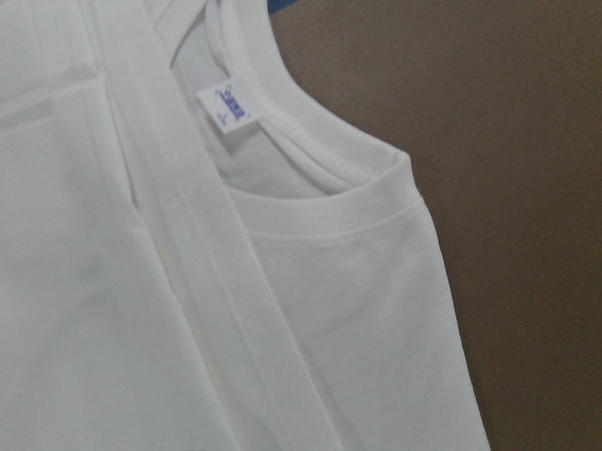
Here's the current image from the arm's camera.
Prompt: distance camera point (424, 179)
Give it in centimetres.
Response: 22.5 cm.

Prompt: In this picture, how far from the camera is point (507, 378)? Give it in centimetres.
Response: 20.3 cm.

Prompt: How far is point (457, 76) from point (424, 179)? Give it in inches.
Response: 2.4 in.

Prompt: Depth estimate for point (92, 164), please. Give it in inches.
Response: 9.6 in.

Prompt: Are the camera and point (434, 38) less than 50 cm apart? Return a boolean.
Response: True

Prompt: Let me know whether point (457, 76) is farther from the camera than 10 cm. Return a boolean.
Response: True

